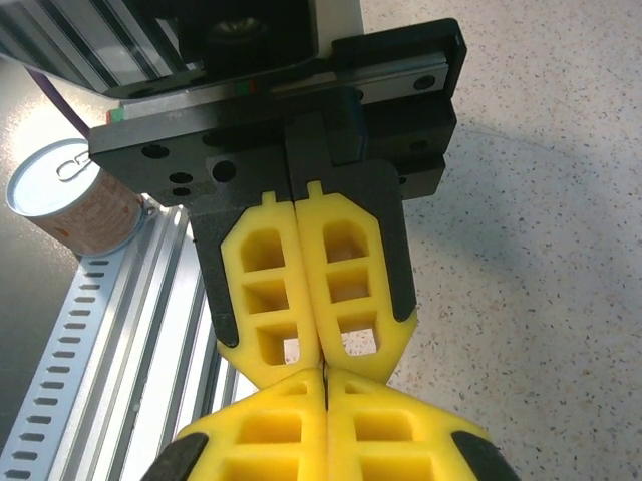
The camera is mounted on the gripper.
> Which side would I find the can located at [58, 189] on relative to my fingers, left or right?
Left, judging by the image.
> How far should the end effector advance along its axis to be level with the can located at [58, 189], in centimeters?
20.5 centimeters from the fingertips.
